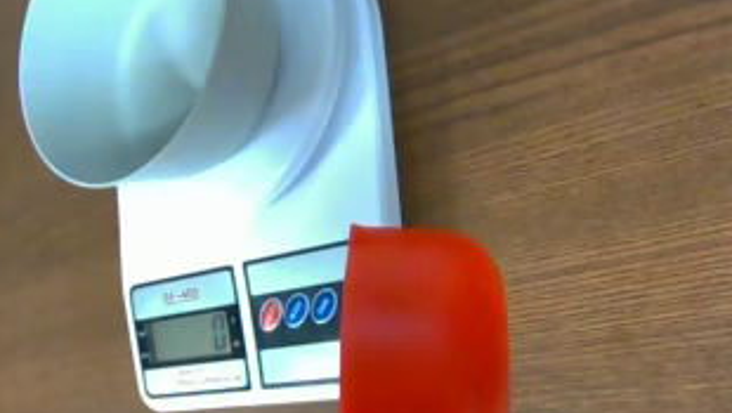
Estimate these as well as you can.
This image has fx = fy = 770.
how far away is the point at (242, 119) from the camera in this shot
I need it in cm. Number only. 29.9
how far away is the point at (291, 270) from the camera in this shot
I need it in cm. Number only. 32.1
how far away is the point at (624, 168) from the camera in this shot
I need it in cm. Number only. 27.5
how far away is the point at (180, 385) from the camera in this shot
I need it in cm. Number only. 35.4
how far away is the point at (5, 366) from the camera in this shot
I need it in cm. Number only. 45.6
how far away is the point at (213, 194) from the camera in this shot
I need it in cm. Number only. 33.3
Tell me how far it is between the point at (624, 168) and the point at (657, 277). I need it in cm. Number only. 4.0
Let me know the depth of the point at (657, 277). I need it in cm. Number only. 26.3
